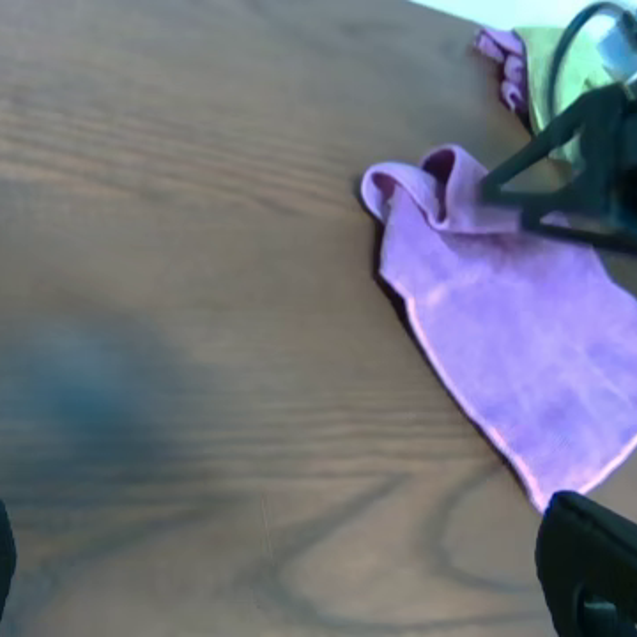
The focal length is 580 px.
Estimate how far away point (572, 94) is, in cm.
58.9
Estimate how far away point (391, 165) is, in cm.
41.5
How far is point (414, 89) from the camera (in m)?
0.548
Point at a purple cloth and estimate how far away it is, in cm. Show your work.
Location: (565, 368)
Edges: (371, 168), (632, 449)
Size in pixels = √((632 − 371)² + (449 − 168)²) = 384 px
Real size ≈ 27.0 cm
Distance = focal length × real size ÷ size in pixels = 580 × 27.0 ÷ 384 = 40.8 cm
